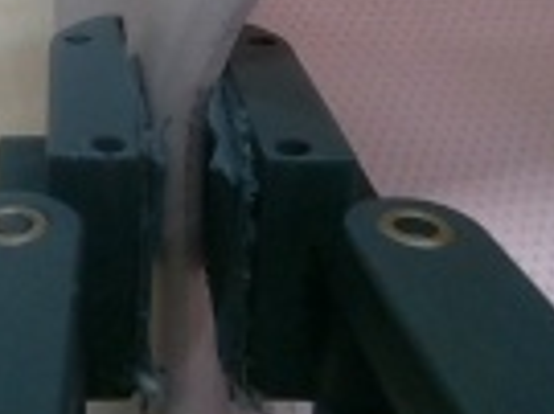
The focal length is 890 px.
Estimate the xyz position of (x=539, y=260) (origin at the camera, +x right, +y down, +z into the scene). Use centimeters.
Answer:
(4.6, 0.9, 17.4)

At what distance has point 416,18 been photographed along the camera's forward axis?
191 mm

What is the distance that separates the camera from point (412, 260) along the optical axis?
7.8 centimetres

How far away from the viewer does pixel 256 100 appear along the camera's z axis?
94 mm

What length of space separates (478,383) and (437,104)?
0.124m

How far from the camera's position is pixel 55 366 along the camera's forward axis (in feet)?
0.201

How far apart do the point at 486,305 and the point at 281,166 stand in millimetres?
22

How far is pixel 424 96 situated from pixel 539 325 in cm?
11.7

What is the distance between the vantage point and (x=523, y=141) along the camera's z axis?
0.184 meters

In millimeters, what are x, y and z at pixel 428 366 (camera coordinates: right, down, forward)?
(10, 11, 67)

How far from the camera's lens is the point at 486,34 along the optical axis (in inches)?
7.52

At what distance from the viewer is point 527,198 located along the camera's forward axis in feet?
0.588

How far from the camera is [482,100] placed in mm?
186

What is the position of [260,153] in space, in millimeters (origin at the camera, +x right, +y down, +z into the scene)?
(-2, -5, 85)

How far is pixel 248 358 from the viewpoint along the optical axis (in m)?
0.091
